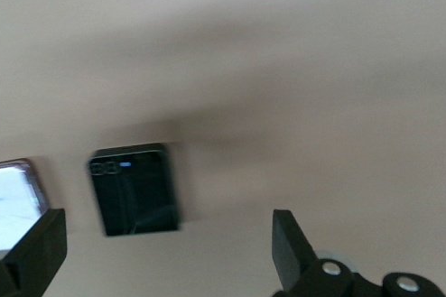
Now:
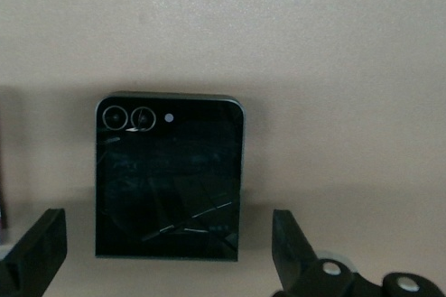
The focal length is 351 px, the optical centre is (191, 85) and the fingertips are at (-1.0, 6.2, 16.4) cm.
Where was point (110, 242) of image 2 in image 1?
[112, 229]
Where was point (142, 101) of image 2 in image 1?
[107, 158]
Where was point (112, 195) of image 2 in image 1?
[107, 205]
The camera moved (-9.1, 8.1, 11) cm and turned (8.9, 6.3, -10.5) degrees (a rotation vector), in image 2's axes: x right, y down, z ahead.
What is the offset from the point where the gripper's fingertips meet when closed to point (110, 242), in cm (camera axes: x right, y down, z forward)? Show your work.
Same point in image 1: (112, 229)
Lens distortion: small
Without the rotation = (112, 229) rotated by (-8.9, -6.3, 10.5) degrees = (29, 281)
Shift in x = 29 − 110 = -81 px
Pixels from centre = 29 − 191 = -162 px
Depth = (focal length × move right − pixels from centre × move ahead) ÷ shift = (351 × (-9.1) − (-162) × 11) ÷ (-81) = (-3194.1 − (-1782)) ÷ (-81) = -1412.1 ÷ (-81) = 17.4 cm
Right of the camera = (x − centre x) × depth ÷ focal length = (110 − 191) × 17.4 ÷ 351 = -4.0 cm
Down from the camera = (y − centre y) × depth ÷ focal length = (242 − 85) × 17.4 ÷ 351 = 7.8 cm
From the fingertips = (right, down, depth) − fingertips = (-4.0, 7.8, 17.4) − (-1.0, 6.2, 16.4) = (-3.0, 1.6, 1.0) cm
Between the fingers? maybe
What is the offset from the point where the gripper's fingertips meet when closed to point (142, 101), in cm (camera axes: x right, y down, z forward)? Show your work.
Same point in image 1: (107, 158)
Lens distortion: small
Without the rotation = (107, 158) rotated by (-8.9, -6.3, 10.5) degrees = (42, 199)
Shift in x = 42 − 142 = -100 px
Pixels from centre = 42 − 191 = -149 px
Depth = (focal length × move right − pixels from centre × move ahead) ÷ shift = (351 × (-9.1) − (-149) × 11) ÷ (-100) = (-3194.1 − (-1639)) ÷ (-100) = -1555.1 ÷ (-100) = 15.6 cm
Right of the camera = (x − centre x) × depth ÷ focal length = (142 − 191) × 15.6 ÷ 351 = -2.2 cm
Down from the camera = (y − centre y) × depth ÷ focal length = (101 − 85) × 15.6 ÷ 351 = 0.7 cm
From the fingertips = (right, down, depth) − fingertips = (-2.2, 0.7, 15.6) − (-1.0, 6.2, 16.4) = (-1.2, -5.5, -0.8) cm
Between the fingers? no
